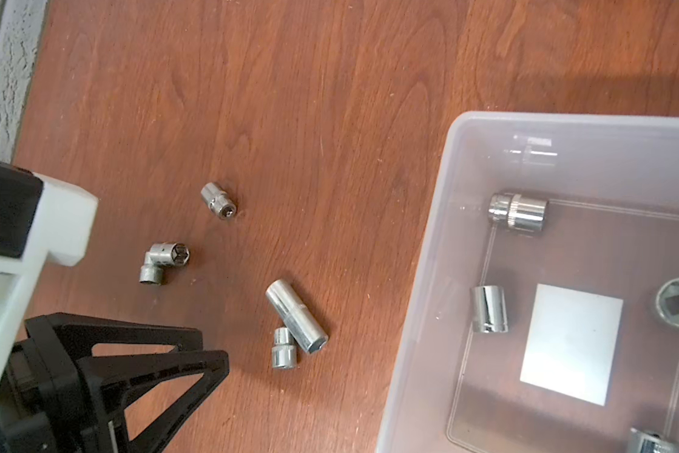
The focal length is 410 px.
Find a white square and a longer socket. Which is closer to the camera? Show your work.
White square: at (570, 347), depth ≈ 19.0 cm
Longer socket: at (311, 337), depth ≈ 24.7 cm
Compare the depths: 19.0 < 24.7
Closer: white square
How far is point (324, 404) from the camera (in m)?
0.252
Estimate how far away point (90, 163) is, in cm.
42.2
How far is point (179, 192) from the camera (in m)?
0.347
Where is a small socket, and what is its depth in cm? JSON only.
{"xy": [214, 195], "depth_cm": 30.5}
